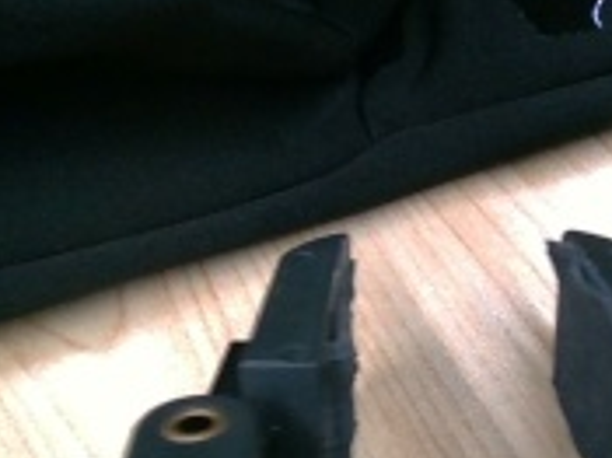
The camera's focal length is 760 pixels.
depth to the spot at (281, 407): 66 millimeters
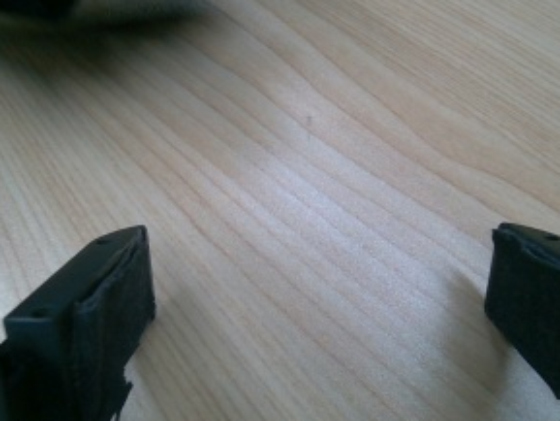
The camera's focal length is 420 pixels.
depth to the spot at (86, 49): 146 millimeters
